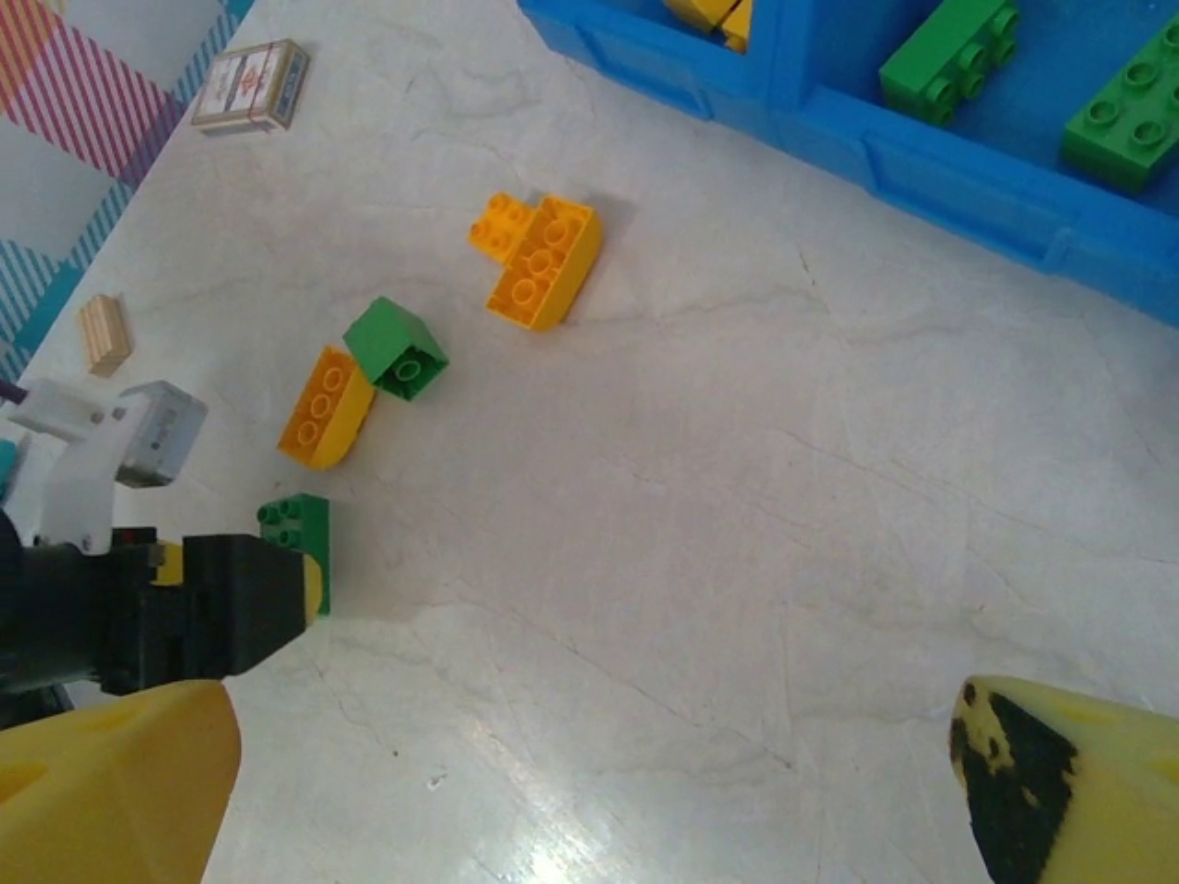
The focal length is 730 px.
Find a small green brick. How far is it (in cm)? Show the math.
Position in the image: (391, 341)
Opposite edges: (359, 317), (428, 381)
Apparent size = sqrt((428 - 359)^2 + (381 - 317)^2) = 94 px
Physical size: about 4.8 cm
Distance = focal length * physical size / apparent size = 730 * 4.8 / 94 = 37.3 cm
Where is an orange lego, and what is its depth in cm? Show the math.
Position in the image: (321, 431)
Opposite edges: (304, 464), (355, 362)
Apparent size = sqrt((355 - 304)^2 + (464 - 362)^2) = 114 px
Physical size: about 6.1 cm
Distance = focal length * physical size / apparent size = 730 * 6.1 / 114 = 39.1 cm
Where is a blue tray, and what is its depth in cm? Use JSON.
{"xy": [988, 179], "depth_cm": 22.8}
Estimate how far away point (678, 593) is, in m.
0.298
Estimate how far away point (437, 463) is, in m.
0.371
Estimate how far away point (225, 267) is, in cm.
49.5
